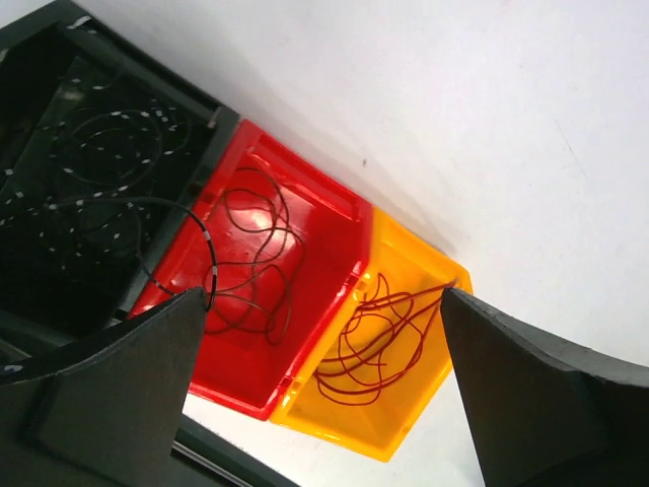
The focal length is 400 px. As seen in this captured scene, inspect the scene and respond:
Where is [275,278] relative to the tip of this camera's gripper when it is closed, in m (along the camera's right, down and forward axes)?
(-0.042, 0.007, 0.183)

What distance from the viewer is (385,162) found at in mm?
339

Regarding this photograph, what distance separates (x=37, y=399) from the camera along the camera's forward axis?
6.3cm

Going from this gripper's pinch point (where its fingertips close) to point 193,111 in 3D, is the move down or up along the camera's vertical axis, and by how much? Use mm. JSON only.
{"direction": "up", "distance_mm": 105}

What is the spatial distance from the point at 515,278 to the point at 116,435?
0.41 meters

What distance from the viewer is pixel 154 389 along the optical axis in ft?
0.34

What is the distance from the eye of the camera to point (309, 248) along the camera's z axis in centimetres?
32.9

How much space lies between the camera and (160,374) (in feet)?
0.36

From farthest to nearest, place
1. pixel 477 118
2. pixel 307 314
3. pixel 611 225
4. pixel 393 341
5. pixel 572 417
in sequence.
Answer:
pixel 611 225
pixel 393 341
pixel 477 118
pixel 307 314
pixel 572 417

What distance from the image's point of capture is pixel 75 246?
28.0 cm

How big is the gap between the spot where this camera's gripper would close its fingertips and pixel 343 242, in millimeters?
149

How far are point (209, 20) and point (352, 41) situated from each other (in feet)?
0.35

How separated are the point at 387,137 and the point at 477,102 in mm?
89

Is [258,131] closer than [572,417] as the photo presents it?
No

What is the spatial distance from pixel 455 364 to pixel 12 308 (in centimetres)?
23.9

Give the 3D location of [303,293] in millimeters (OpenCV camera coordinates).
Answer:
(-18, 34, 310)

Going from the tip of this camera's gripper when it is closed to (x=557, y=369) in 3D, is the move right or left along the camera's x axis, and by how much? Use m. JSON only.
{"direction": "right", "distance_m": 0.045}

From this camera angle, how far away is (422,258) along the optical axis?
332 millimetres

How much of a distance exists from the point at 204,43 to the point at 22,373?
0.27 metres

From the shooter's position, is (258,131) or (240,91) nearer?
(258,131)

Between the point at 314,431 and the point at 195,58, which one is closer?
the point at 195,58

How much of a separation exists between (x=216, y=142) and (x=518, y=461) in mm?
220

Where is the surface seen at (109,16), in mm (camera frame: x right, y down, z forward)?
(-143, -152, 257)

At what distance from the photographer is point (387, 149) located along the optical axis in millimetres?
337

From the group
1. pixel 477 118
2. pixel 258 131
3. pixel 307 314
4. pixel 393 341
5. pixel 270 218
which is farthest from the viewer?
pixel 393 341

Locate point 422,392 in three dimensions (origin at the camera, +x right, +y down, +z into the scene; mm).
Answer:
(79, 118, 328)

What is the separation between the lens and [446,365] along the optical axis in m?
0.33
